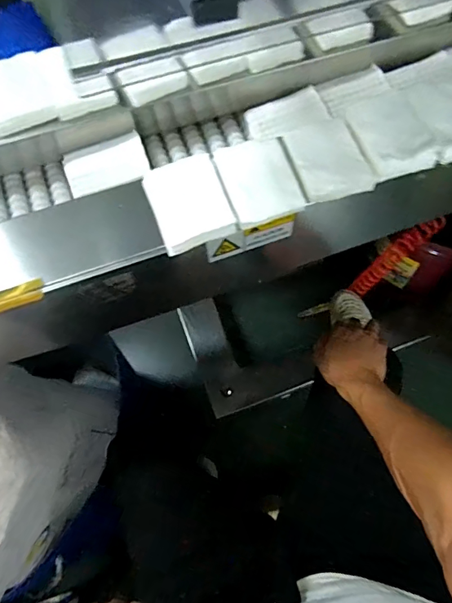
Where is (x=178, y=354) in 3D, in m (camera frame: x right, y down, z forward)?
(-0.127, 0.146, 1.206)

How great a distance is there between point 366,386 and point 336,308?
2.064 feet

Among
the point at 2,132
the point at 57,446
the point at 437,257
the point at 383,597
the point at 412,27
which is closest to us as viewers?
the point at 383,597

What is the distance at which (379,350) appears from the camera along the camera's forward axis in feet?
2.144

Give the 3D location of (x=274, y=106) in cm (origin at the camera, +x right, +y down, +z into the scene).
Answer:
(6.5, -25.7, 57.5)

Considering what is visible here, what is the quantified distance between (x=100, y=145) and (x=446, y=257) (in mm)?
980

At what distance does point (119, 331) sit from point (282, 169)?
0.764 metres

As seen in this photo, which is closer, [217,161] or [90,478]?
[217,161]

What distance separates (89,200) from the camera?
0.527 m

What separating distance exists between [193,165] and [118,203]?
0.115m

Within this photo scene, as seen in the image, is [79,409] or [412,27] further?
[79,409]

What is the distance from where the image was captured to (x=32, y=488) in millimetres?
605

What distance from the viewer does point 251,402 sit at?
1.194 m

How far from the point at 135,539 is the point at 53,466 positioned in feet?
1.645

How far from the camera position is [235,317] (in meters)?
1.296

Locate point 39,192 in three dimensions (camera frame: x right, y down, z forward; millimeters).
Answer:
(-237, -139, 571)

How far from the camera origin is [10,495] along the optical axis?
0.547 meters

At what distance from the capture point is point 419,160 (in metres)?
0.466

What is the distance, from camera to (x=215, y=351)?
123.1cm

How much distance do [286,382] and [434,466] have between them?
807 millimetres

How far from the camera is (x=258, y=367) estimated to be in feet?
4.034

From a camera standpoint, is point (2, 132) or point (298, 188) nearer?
point (298, 188)

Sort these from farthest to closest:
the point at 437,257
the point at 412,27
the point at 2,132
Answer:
the point at 437,257
the point at 412,27
the point at 2,132
